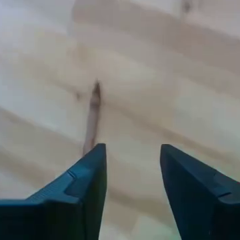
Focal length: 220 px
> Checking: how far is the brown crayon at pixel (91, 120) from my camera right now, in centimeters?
Somewhere near 20.9 cm.
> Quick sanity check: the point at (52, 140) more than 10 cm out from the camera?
yes
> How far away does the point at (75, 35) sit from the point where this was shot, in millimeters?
I'd say 195 mm.
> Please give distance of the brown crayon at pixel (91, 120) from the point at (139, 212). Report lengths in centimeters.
Roughly 10.6 cm in a straight line.
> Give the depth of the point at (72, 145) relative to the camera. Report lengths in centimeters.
21.9 cm from the camera.
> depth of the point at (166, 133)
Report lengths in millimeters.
197 mm from the camera.
